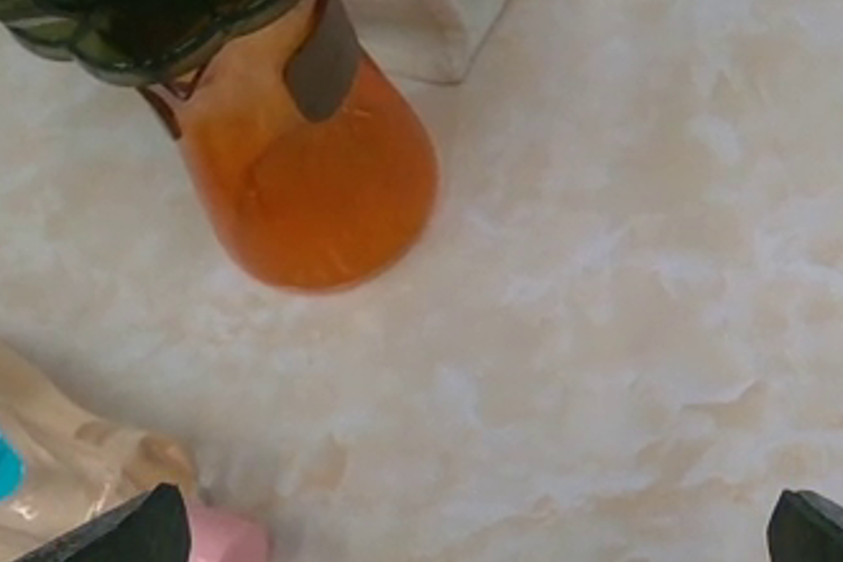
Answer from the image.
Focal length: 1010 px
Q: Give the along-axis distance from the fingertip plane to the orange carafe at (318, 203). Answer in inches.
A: 7.2 inches.
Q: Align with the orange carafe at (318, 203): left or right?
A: Left.
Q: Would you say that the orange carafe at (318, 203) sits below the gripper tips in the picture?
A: No.
